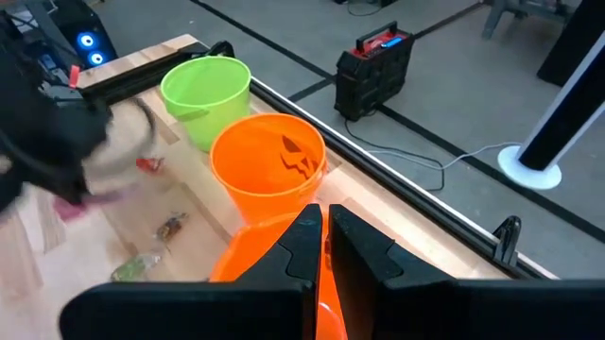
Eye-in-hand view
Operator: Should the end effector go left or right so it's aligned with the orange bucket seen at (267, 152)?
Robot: The answer is left.
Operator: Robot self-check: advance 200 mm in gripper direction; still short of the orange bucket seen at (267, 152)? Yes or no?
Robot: yes
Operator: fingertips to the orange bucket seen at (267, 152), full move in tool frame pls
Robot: Move 61 mm left, 86 mm down and 358 mm forward.
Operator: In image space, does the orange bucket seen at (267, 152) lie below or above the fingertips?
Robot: The orange bucket seen at (267, 152) appears above the fingertips in the picture.
